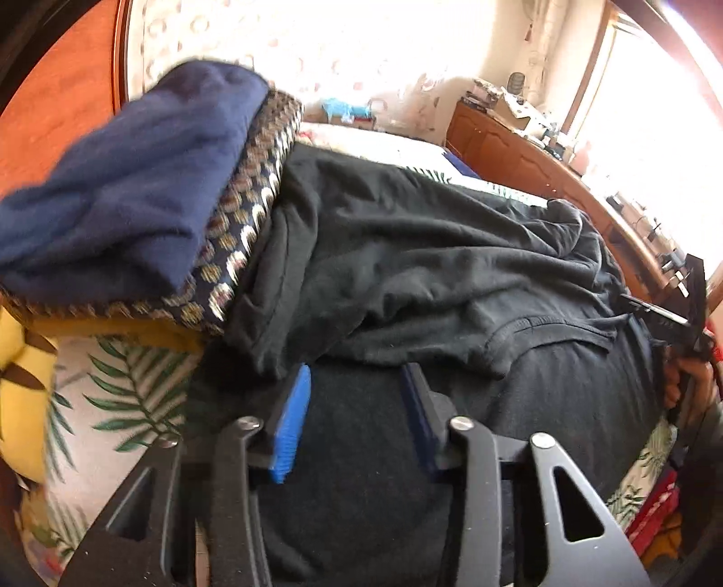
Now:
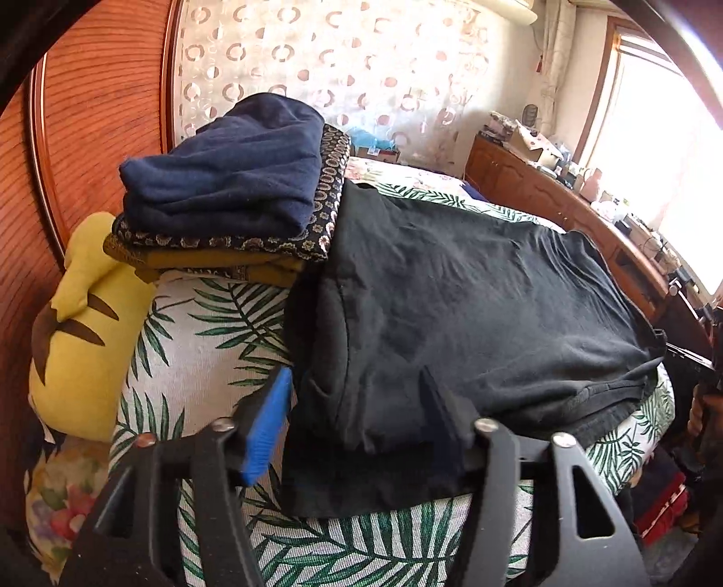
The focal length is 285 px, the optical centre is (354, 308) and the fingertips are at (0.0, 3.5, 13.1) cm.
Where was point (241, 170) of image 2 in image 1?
[107, 186]
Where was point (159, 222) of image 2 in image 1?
[19, 289]
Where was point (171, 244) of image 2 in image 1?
[40, 313]
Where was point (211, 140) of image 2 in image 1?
[98, 140]
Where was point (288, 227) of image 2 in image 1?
[156, 283]
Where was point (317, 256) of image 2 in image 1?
[209, 327]
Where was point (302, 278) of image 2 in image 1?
[209, 340]
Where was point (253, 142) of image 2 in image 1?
[145, 131]
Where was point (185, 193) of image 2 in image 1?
[36, 243]
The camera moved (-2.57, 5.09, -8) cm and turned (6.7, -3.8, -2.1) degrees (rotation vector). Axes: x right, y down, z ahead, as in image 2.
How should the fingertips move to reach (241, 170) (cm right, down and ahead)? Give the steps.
In image 1: (107, 186)
Lens distortion: too large to triangulate
Estimated depth ≈ 18.6 cm
Right of the camera ≈ -8.6 cm
Down from the camera ≈ -10.6 cm
From the fingertips = (right, down, depth) - fingertips = (-8.6, -10.6, 18.6) - (0.0, 3.5, 13.1) = (-8.6, -14.1, 5.5) cm
Between the fingers? no
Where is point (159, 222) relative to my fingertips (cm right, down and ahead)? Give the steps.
In image 1: (19, 289)
Lens distortion: too large to triangulate
Estimated depth ≈ 15.5 cm
Right of the camera ≈ -13.4 cm
Down from the camera ≈ -6.0 cm
From the fingertips = (right, down, depth) - fingertips = (-13.4, -6.0, 15.5) - (0.0, 3.5, 13.1) = (-13.4, -9.5, 2.4) cm
Between the fingers? no
